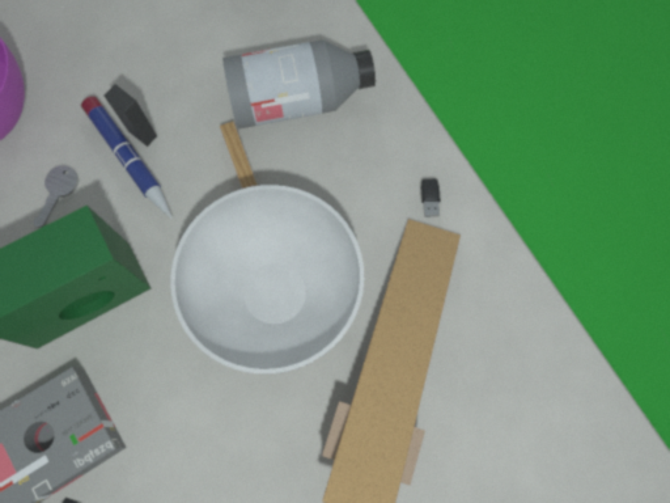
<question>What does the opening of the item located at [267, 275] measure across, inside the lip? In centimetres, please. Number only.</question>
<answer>12.8</answer>
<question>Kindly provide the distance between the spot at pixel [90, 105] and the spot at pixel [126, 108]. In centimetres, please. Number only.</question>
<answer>7.2</answer>
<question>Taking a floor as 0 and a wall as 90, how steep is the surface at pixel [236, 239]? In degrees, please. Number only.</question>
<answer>48</answer>
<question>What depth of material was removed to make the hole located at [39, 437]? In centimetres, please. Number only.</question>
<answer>2.3</answer>
